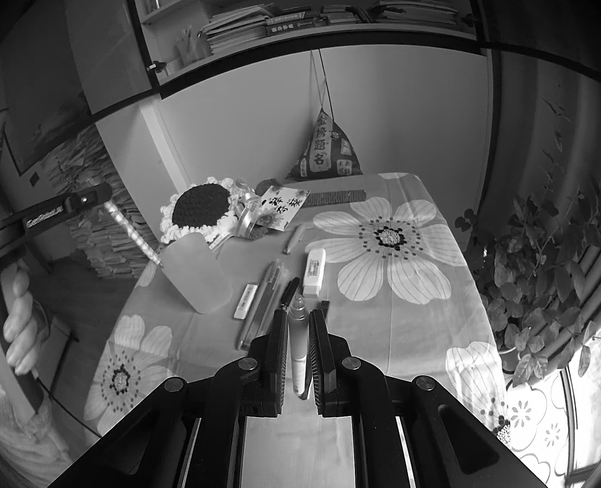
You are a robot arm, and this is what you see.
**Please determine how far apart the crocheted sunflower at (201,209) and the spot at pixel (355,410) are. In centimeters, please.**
Approx. 43.7 cm.

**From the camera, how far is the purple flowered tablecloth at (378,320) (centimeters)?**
Approx. 26.9 cm.

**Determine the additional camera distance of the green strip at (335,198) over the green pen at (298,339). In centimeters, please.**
Approx. 32.6 cm.

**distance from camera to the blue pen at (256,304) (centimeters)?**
Approx. 31.4 cm.

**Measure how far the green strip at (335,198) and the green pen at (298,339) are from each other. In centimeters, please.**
Approx. 36.1 cm.

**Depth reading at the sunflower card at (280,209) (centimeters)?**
Approx. 43.6 cm.

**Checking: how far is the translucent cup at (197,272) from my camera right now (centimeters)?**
Approx. 28.0 cm.

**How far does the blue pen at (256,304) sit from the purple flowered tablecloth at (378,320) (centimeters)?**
Approx. 15.9 cm.

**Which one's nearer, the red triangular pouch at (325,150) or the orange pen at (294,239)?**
The orange pen.

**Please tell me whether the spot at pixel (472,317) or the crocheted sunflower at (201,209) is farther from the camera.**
The crocheted sunflower at (201,209).

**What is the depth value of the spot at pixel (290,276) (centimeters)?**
Approx. 35.0 cm.

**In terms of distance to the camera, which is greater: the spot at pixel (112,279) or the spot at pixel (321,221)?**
The spot at pixel (112,279).

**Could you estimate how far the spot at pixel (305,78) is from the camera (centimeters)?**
Approx. 55.0 cm.

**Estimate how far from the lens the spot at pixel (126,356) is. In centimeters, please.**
Approx. 28.2 cm.

